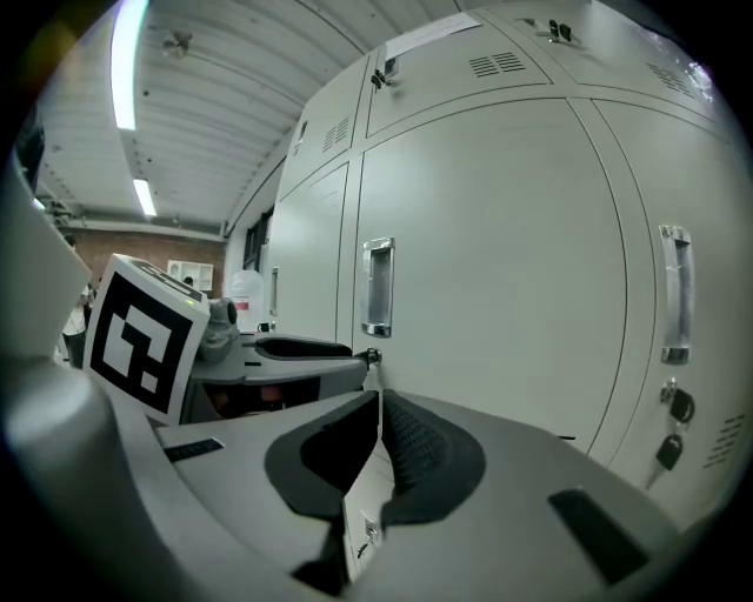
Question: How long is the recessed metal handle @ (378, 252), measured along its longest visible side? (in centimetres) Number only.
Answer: 10.9

